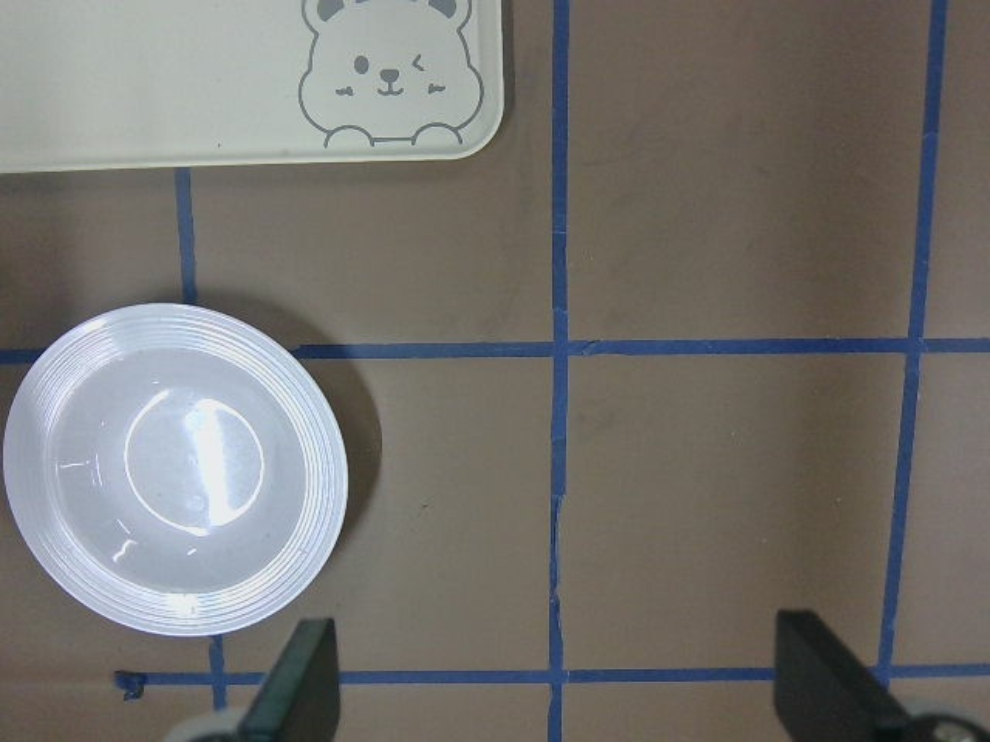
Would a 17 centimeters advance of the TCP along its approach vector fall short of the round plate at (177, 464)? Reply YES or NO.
YES
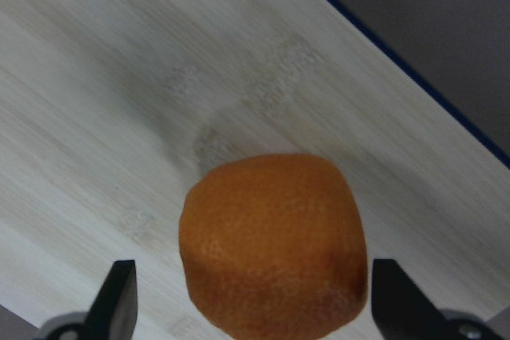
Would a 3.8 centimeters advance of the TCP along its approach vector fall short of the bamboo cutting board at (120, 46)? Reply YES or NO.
NO
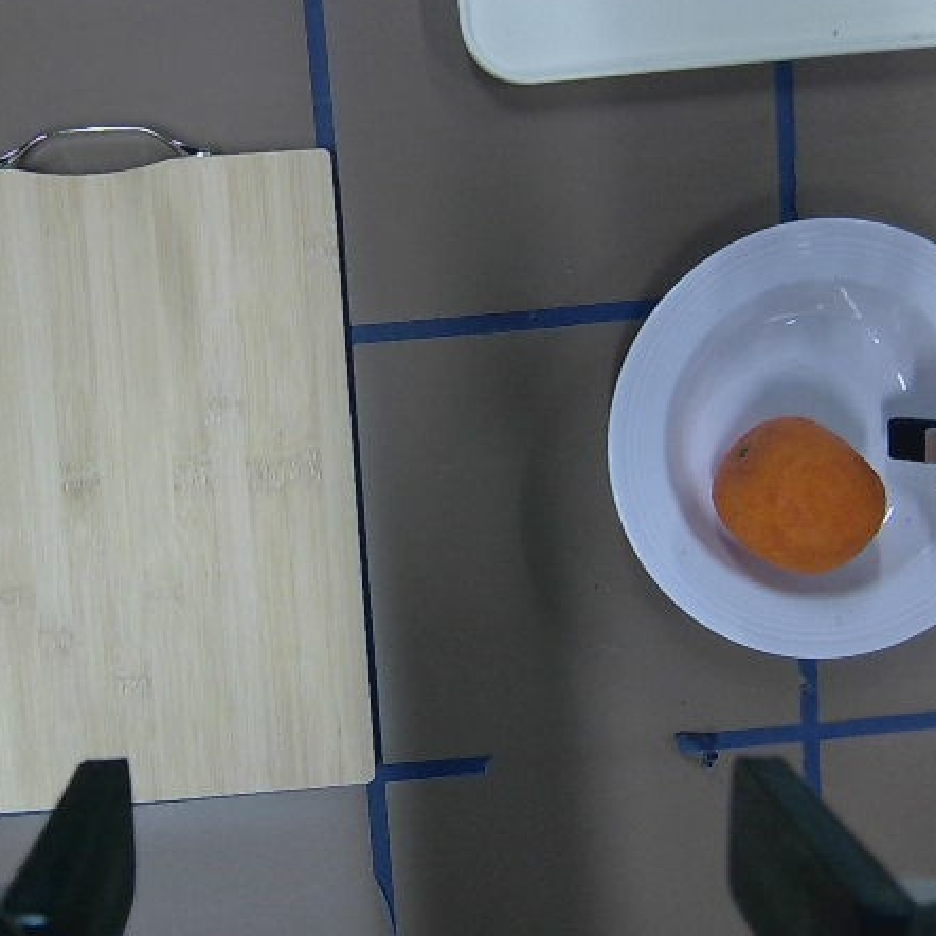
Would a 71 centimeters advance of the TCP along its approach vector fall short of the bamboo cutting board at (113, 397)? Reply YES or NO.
NO
